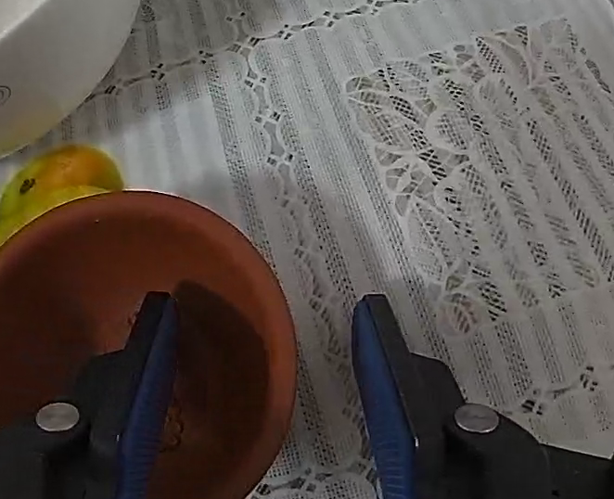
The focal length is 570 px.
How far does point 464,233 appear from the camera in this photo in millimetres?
136

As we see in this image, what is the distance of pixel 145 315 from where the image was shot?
0.337 ft

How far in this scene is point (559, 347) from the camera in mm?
124

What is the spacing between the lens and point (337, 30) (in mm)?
161

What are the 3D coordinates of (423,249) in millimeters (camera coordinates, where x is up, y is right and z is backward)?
(0, 28, -136)

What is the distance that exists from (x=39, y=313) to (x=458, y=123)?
11.4cm

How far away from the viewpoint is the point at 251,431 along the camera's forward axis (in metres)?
0.096

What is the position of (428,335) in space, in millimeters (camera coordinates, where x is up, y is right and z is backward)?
(-20, 28, -128)

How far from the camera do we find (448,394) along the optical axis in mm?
85

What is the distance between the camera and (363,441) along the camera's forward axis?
0.122 metres

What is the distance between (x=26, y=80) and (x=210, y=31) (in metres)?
0.070

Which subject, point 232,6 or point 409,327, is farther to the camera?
point 232,6

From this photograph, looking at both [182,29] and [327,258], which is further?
[182,29]

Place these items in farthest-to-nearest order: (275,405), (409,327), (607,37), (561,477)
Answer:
(607,37), (409,327), (275,405), (561,477)

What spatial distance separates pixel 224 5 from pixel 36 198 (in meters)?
0.084

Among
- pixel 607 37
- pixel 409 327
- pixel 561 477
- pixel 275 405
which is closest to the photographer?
pixel 561 477

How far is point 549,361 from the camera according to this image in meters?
0.124

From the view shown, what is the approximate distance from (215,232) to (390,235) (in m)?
0.048

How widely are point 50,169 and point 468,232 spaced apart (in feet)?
0.380

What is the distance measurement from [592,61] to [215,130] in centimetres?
11.4

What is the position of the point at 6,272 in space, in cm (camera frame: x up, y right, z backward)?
(-0.6, -6.2, -10.8)

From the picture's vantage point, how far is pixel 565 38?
0.155m

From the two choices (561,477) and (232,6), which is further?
(232,6)
